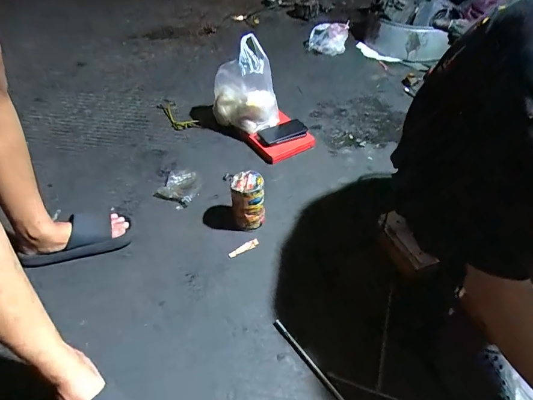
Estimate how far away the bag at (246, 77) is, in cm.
111.8
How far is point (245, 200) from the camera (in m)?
0.85
